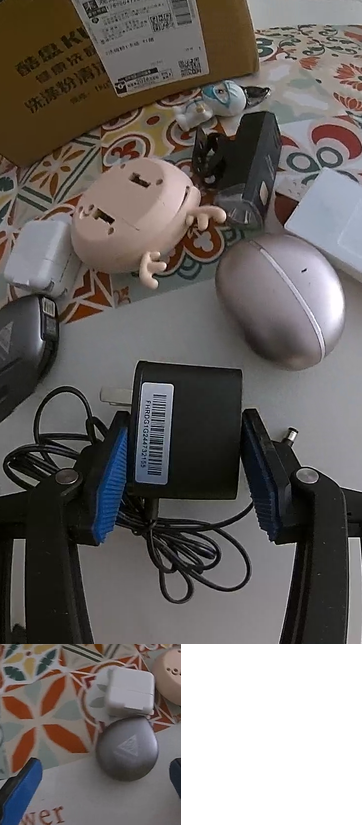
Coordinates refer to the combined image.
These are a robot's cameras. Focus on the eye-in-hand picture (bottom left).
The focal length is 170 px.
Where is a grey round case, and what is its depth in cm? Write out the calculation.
Pixel: (127, 749)
Edges: (97, 762), (156, 738)
Apparent span = √((156 − 97)² + (762 − 738)²) = 64 px
True span ≈ 5.2 cm
Depth = focal length × true span / apparent span = 170 × 5.2 / 64 = 13.8 cm
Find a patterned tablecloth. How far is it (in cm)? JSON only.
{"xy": [30, 691], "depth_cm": 17.4}
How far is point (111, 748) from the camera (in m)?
0.129
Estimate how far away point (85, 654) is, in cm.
19.3
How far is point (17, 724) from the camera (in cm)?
16.0
